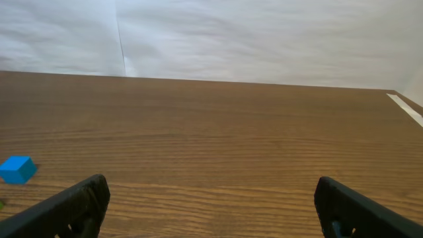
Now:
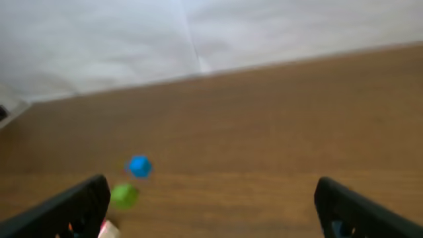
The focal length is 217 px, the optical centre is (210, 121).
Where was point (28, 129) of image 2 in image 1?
out of view
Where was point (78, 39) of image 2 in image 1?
out of view
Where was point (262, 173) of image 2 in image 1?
[170, 185]
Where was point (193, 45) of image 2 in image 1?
[121, 43]
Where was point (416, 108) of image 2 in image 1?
[305, 136]
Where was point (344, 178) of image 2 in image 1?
[246, 192]
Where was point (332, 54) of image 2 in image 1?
[250, 82]
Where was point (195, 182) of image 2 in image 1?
hidden
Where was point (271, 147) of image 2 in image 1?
[184, 159]
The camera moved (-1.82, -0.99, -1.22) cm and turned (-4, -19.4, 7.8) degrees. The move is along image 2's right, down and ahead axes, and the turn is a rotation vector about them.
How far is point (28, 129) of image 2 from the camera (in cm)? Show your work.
Match in image 1: out of view, so can't triangulate
Depth ≈ 70.6 cm
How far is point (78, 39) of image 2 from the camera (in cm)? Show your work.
Match in image 1: out of view, so can't triangulate
Depth ≈ 69.4 cm
